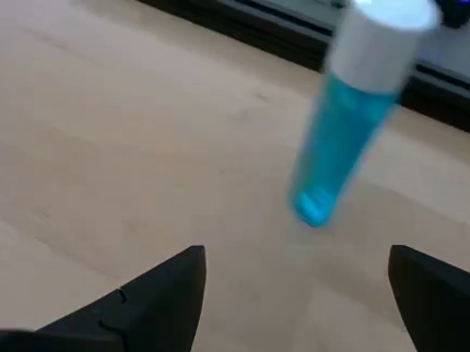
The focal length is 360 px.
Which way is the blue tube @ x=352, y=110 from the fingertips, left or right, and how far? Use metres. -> right by 0.016 m
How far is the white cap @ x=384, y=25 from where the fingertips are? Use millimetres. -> approx. 68 mm
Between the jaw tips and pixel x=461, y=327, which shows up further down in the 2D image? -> pixel x=461, y=327
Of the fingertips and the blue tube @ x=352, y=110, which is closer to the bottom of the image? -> the fingertips
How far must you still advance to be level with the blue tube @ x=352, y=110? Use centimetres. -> approx. 1.4 cm
